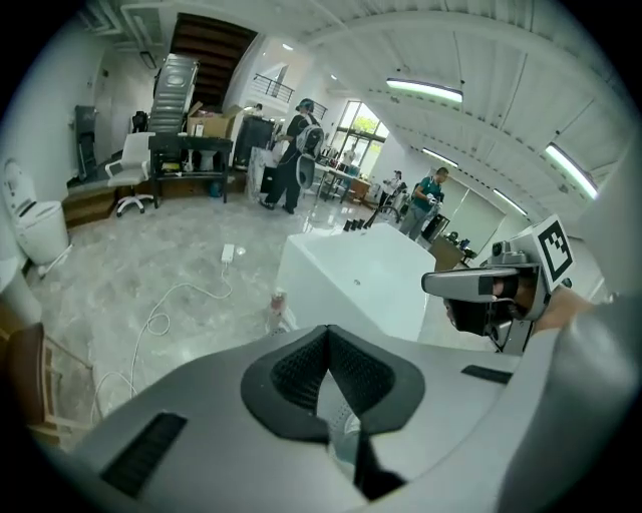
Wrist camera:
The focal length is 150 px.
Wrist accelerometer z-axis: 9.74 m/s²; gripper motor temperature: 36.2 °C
(1) What is the distance between the camera and the point at (351, 281) in m?
Solution: Roughly 0.71 m from the viewpoint.
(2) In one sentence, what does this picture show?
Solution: It shows a fisheye view from a gripper in a spacious room with people, furniture, a toilet and a large white box-like object.
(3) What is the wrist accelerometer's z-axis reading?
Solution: 9.74 m/s²
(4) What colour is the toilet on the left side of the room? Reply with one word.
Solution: White
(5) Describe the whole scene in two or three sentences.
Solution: A wide fisheye view shows a large, bright indoor space with a shiny tiled floor, long ceiling lights and several people standing in the background. A gripper with dark jaws fills the bottom of the view, with a large white box-like object just beyond it and another hand-held device bearing a black-and-white marker on the right. A toilet, an office chair and a dark table stand on the left, and a white cable trails across the floor.
(6) Is pixel (368, 230) at less than 0.57 m from the camera?
Solution: nope
